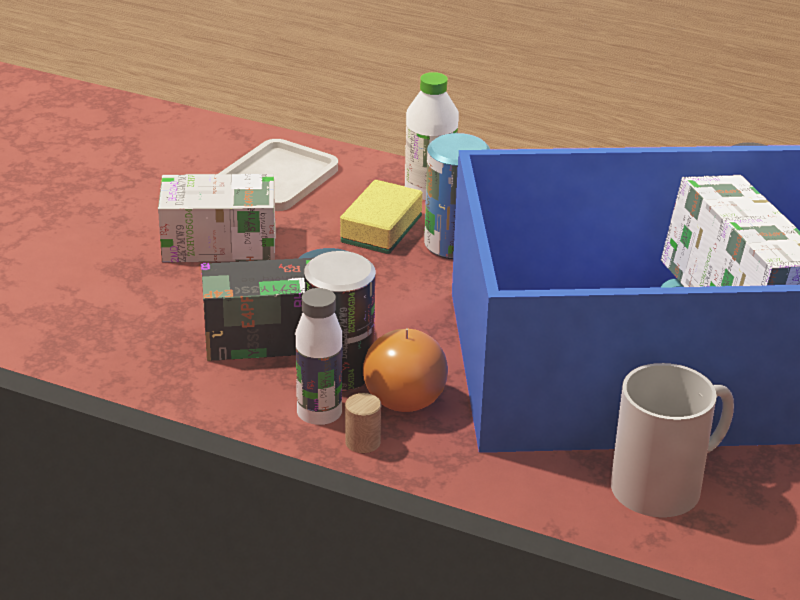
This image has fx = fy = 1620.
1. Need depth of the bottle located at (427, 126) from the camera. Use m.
Approximately 1.80 m
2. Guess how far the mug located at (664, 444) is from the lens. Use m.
Approximately 1.36 m
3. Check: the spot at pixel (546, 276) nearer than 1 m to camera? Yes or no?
No
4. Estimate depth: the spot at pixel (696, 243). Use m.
Approximately 1.56 m
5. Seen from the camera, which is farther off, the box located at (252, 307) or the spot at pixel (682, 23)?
The spot at pixel (682, 23)
